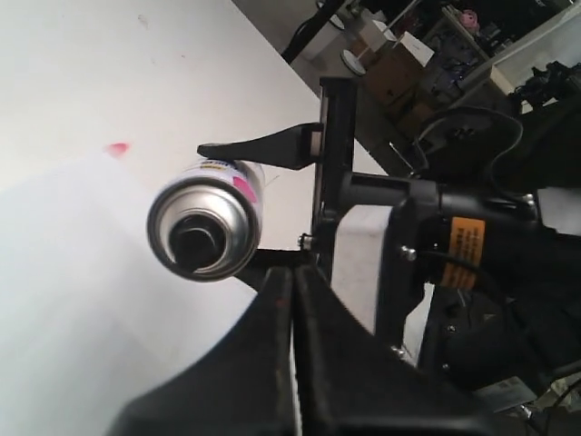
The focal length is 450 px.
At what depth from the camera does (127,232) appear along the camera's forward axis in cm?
38.9

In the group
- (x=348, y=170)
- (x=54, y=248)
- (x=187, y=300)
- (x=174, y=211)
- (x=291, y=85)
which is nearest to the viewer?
(x=174, y=211)

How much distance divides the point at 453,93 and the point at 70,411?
4.034m

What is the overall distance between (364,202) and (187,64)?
0.457 meters

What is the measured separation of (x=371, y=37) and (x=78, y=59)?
349.9 cm

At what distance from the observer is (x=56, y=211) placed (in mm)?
358

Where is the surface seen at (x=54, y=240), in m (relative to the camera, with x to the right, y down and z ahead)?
(-0.179, 0.032, 0.343)

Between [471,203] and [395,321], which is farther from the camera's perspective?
[471,203]

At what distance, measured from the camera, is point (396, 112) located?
144.94 inches

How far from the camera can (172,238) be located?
22.9cm

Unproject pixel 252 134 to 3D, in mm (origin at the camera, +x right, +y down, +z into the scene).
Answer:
(-50, -88, 621)

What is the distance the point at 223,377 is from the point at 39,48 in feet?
1.625

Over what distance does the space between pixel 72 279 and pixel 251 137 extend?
1.096ft

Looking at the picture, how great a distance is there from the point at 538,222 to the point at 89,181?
1.135ft

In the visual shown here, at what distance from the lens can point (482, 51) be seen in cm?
409.9

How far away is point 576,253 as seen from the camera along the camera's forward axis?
233 mm

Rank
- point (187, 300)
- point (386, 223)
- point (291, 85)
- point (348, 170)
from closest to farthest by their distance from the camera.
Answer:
point (386, 223), point (348, 170), point (187, 300), point (291, 85)

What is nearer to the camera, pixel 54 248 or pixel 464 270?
pixel 464 270

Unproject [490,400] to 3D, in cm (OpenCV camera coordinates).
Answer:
(22.2, 22.3, 49.7)

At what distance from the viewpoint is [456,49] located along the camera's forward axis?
417.3 cm

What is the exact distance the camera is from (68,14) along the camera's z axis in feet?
1.707

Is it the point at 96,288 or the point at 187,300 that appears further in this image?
the point at 187,300

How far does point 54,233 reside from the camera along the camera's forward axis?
1.134 ft
